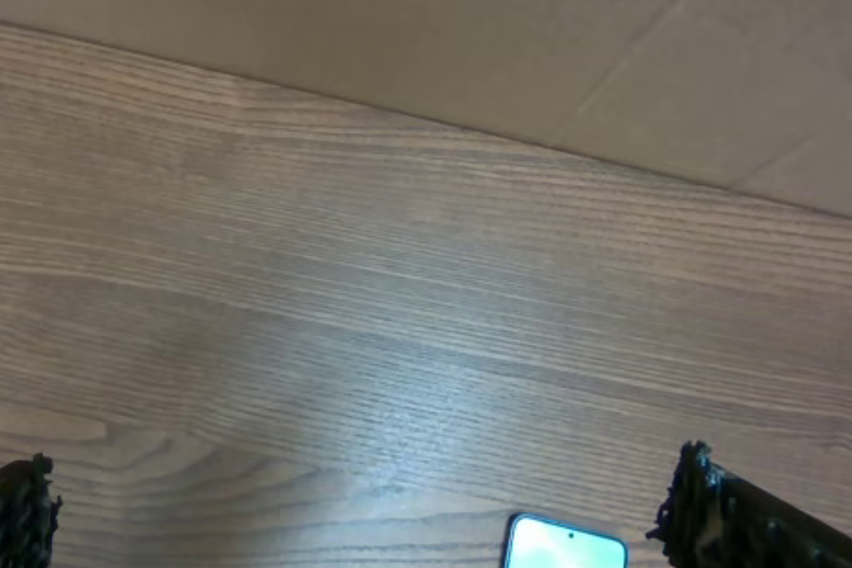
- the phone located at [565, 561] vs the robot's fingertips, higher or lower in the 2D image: lower
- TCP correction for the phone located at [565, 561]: 13.9 cm to the right; 24.6 cm down
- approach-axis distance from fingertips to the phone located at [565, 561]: 18.8 cm
